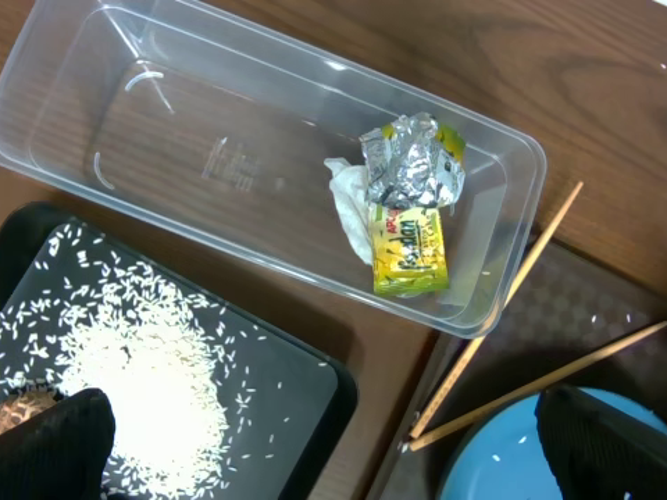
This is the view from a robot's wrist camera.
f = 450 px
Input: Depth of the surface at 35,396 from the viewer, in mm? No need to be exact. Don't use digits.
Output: Three hundred sixteen millimetres
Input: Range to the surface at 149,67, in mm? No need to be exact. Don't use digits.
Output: Three hundred fifty-five millimetres
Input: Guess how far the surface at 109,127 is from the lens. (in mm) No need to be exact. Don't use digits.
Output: Three hundred forty-nine millimetres
